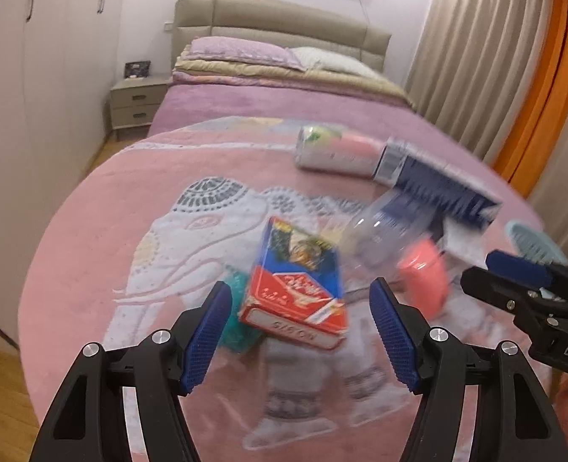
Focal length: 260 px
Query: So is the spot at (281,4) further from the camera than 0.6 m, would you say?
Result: Yes
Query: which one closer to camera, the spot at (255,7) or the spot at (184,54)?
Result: The spot at (184,54), it seems.
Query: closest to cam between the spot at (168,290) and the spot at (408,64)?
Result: I'd say the spot at (168,290).
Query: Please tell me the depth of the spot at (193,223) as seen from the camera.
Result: 0.22 m from the camera.
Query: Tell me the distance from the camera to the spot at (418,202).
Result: Looks like 0.22 m.
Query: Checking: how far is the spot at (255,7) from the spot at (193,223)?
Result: Looks like 2.08 m.
